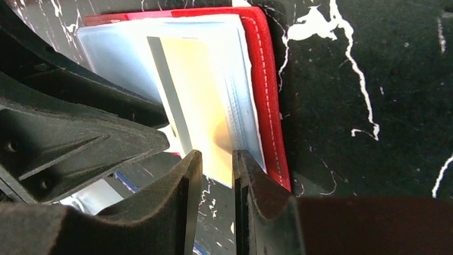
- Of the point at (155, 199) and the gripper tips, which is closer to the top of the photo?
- the gripper tips
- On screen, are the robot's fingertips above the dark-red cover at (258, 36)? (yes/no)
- no
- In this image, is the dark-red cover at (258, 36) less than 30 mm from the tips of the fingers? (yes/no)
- no
